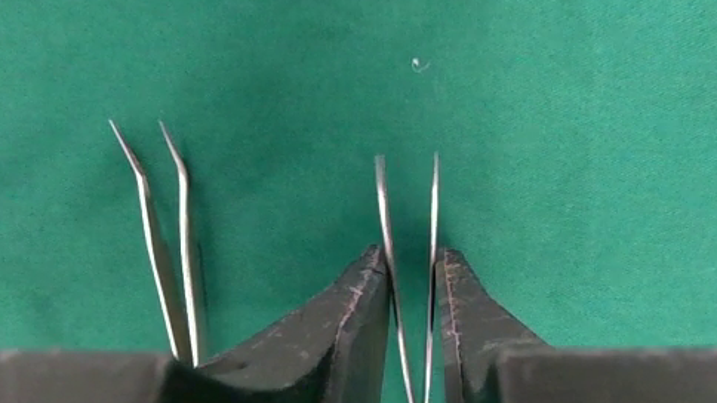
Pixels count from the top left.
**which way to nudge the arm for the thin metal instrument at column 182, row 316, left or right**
Relative to the end effector, the thin metal instrument at column 182, row 316 falls on the left.

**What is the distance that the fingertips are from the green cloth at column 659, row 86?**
The distance separating the green cloth from the fingertips is 7.4 cm.

